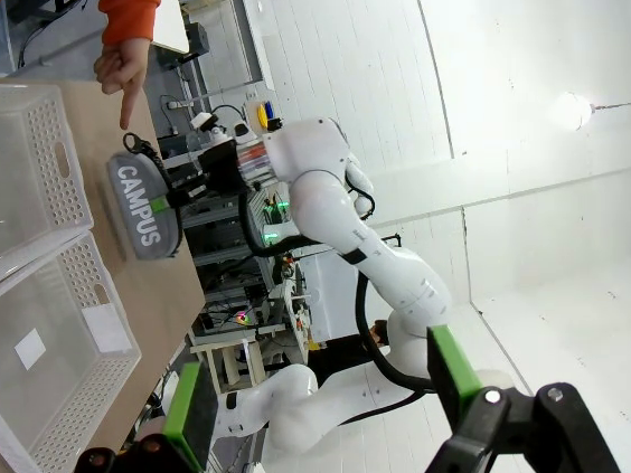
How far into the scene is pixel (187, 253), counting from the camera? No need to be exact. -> 102 centimeters
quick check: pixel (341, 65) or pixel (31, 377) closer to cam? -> pixel (31, 377)
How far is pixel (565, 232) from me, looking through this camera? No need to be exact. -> 392 centimeters
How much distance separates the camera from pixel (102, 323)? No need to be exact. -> 55 centimeters
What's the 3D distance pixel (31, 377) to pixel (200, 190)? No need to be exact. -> 40 centimeters
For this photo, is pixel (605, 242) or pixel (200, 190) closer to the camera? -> pixel (200, 190)
